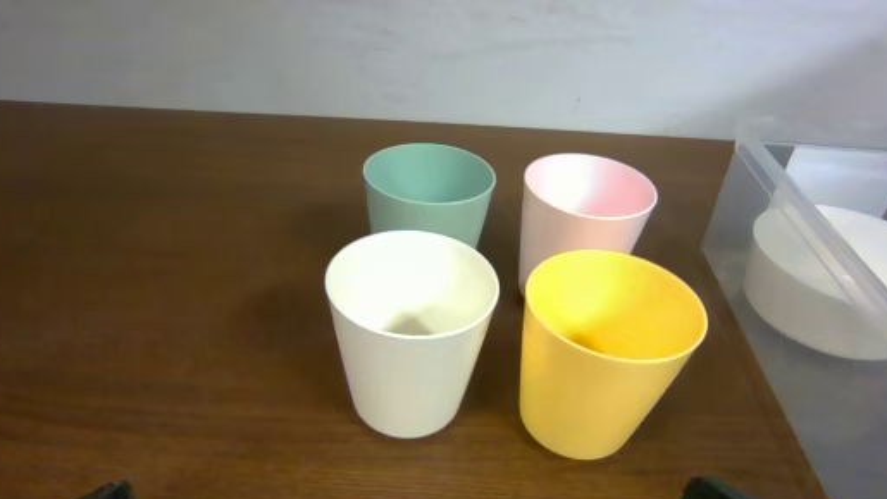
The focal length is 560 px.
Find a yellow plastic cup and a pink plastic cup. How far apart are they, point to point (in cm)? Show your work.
Yellow plastic cup: at (615, 315), depth ≈ 28.7 cm
Pink plastic cup: at (589, 197), depth ≈ 36.1 cm
Offset in the image plane ≈ 7.7 cm
Depth offset = 36.1 - 28.7 = 7.4 cm
Straight-line distance = √(offset in the image plane² + depth offset²) = √(7.7² + 7.4²) = 10.7 cm
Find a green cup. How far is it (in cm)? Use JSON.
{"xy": [427, 179], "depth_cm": 36.7}
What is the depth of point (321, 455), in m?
0.280
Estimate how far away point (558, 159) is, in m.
0.350
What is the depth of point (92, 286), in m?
0.372
